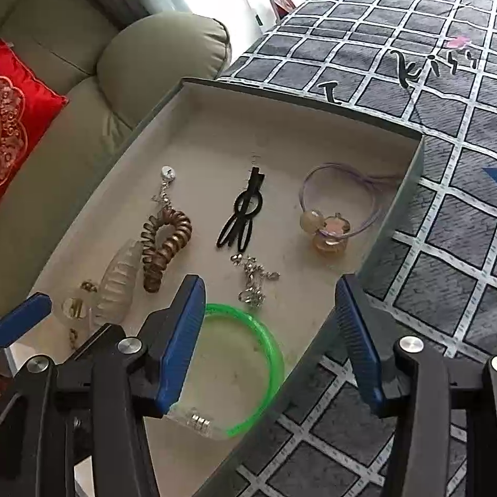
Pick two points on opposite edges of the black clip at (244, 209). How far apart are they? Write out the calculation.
Actual size ≈ 5.0 cm
Edges: (232, 243), (259, 171)
Size in the image = √((259 - 232)² + (243 - 171)²) = 77 px
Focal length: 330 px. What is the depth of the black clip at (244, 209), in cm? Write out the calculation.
Depth = focal length × actual size / size in the image = 330 × 5.0 / 77 = 21.4 cm
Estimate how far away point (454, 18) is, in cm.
24.6
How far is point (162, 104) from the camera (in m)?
0.264
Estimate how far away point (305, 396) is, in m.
0.145
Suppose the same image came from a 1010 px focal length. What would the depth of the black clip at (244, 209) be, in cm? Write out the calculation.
Depth = focal length × actual size / size in the image = 1010 × 5.0 / 77 = 65.6 cm
